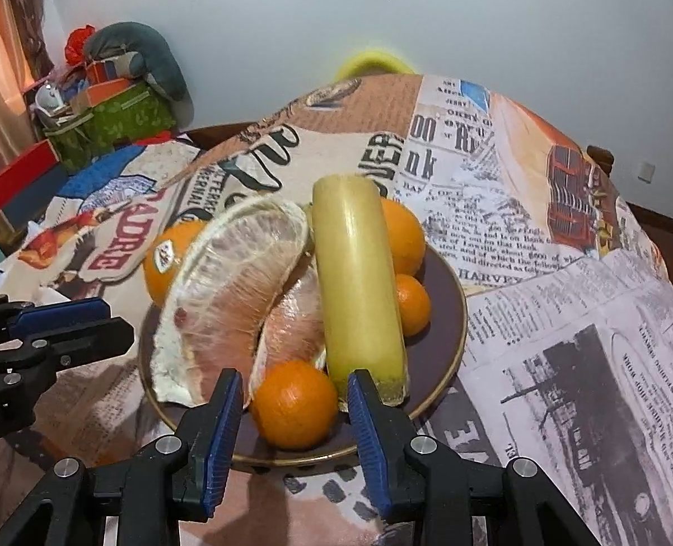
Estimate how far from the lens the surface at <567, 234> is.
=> roughly 0.261 m
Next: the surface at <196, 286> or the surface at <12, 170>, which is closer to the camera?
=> the surface at <196, 286>
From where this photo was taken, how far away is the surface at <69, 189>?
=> roughly 0.740 m
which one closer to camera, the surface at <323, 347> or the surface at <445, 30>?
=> the surface at <323, 347>
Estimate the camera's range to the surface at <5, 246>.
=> roughly 0.696 m
